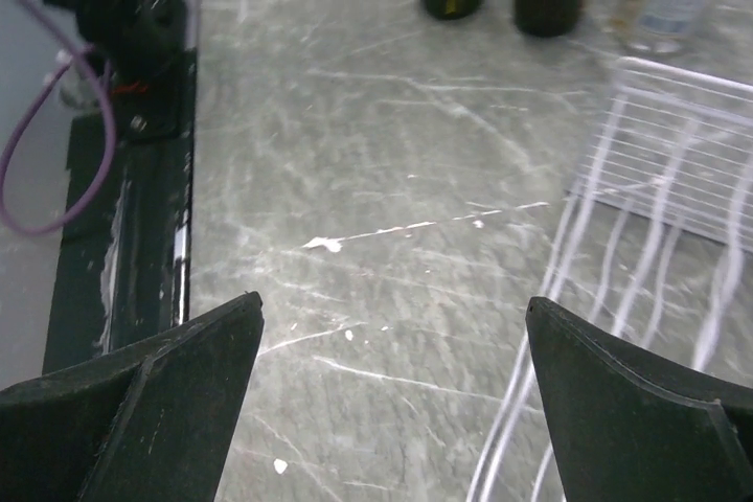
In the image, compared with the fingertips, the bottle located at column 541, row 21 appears higher.
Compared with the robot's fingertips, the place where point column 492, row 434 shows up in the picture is lower.
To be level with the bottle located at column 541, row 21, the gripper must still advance 0.375 metres.
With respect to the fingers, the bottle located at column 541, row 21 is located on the right.
